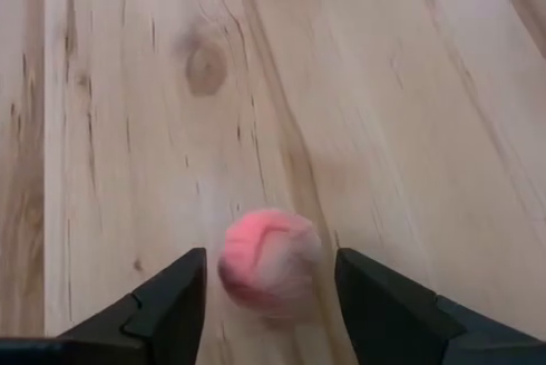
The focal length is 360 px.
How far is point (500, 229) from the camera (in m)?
0.13
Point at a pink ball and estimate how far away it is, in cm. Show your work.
Pixel: (271, 256)
Opposite edges: (260, 314), (278, 210)
Apparent size = √((278 − 260)² + (314 − 210)²) = 106 px
Actual size ≈ 3.2 cm
Distance from the camera = focal length × actual size / apparent size = 360 × 3.2 / 106 = 10.9 cm
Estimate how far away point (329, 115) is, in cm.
14.6
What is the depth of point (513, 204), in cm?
13.6
